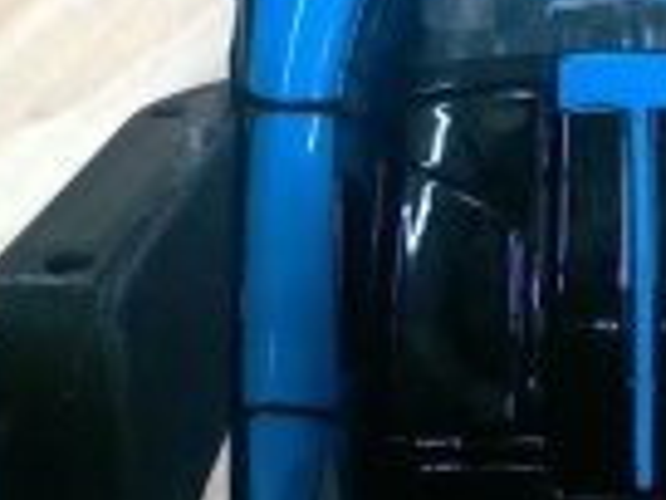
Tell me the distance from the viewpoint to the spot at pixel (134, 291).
7.0 cm.

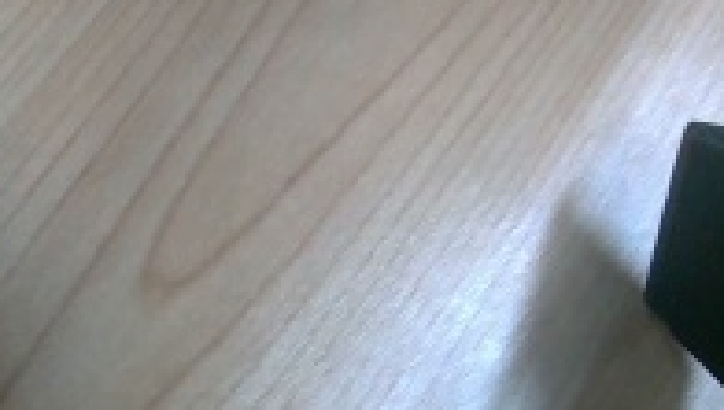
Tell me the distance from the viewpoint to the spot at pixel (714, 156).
8.6 cm.

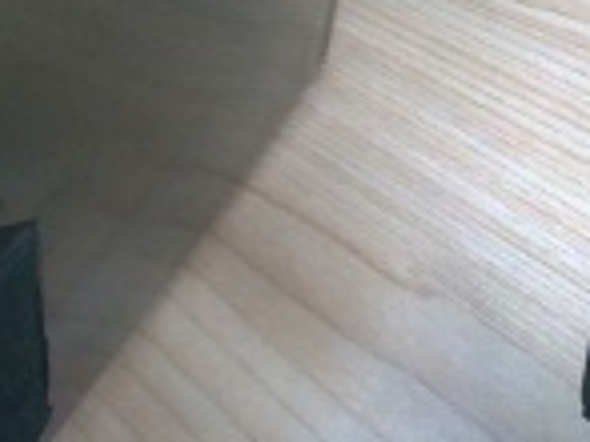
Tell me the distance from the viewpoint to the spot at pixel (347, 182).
18.0 cm.

